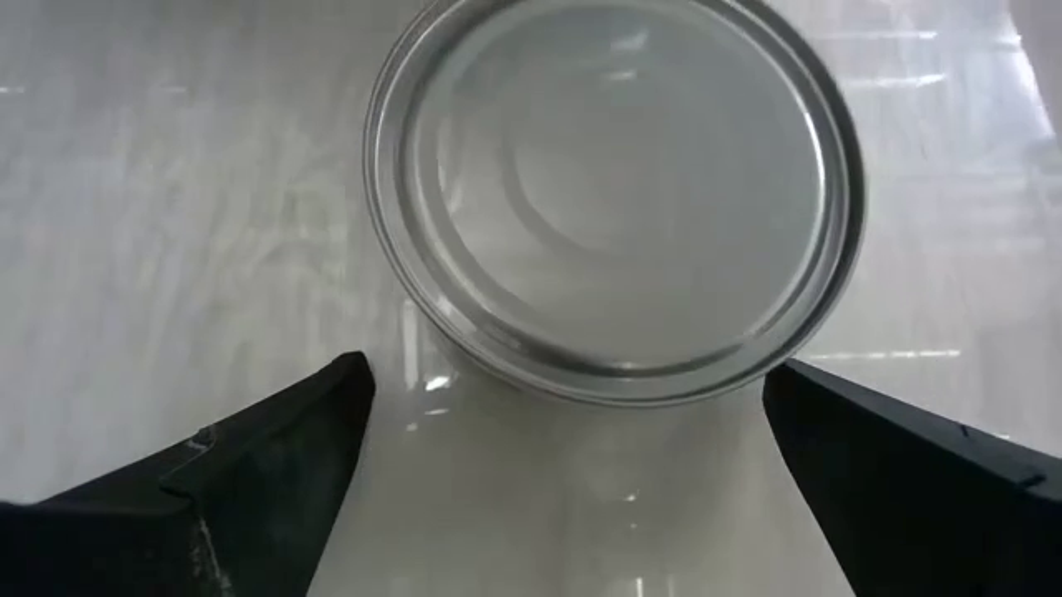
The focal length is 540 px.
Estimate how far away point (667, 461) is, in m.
0.11
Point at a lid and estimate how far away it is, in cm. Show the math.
Location: (614, 155)
Opposite edges: (370, 202), (862, 202)
Size in pixels = 862 - 370 = 492 px
True size ≈ 8.0 cm
Depth = focal length * true size / size in pixels = 540 * 8.0 / 492 = 8.8 cm
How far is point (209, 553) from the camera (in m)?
0.06
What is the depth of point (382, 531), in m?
0.10
